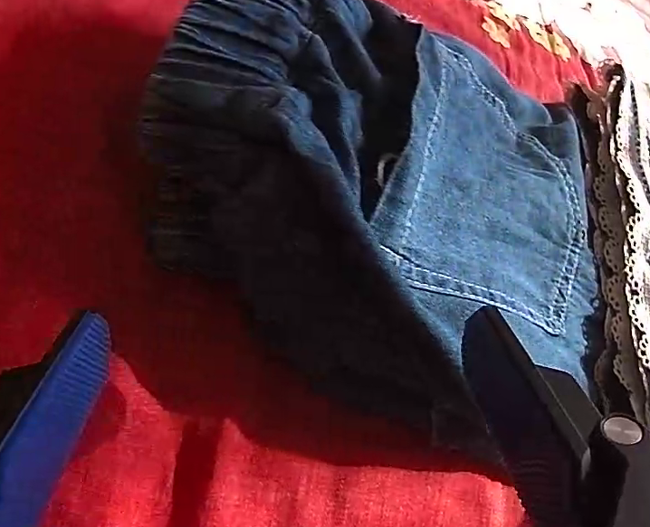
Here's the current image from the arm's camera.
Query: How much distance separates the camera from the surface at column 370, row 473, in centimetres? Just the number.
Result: 16.5
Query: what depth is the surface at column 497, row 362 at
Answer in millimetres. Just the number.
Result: 102
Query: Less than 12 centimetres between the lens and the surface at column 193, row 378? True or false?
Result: false
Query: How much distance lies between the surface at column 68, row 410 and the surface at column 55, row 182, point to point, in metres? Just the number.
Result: 0.087
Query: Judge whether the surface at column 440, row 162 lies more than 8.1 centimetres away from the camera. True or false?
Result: true
